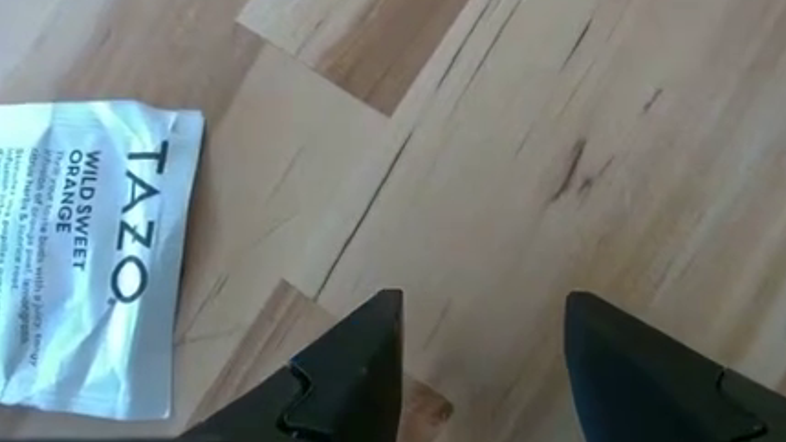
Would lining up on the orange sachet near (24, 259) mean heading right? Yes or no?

No.

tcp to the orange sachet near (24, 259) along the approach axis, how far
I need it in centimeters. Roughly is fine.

About 2 centimeters.

